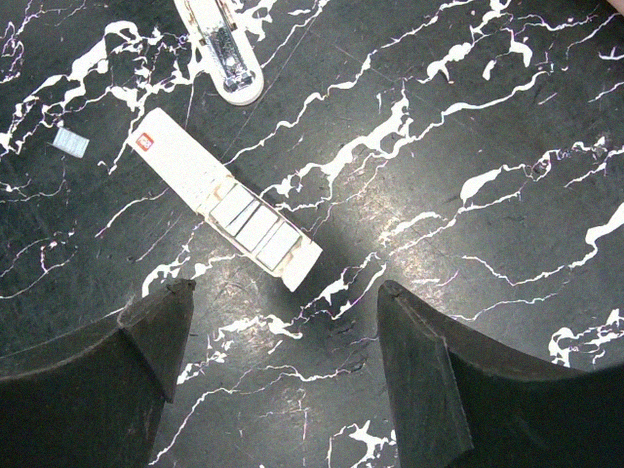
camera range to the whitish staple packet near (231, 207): 23.4 centimeters
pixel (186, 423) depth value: 25.1 centimeters
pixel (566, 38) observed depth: 23.6 centimeters
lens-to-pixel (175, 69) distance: 24.8 centimeters
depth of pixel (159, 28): 24.9 centimeters
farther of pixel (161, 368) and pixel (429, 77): Pixel (429, 77)
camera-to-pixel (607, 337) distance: 23.7 centimeters
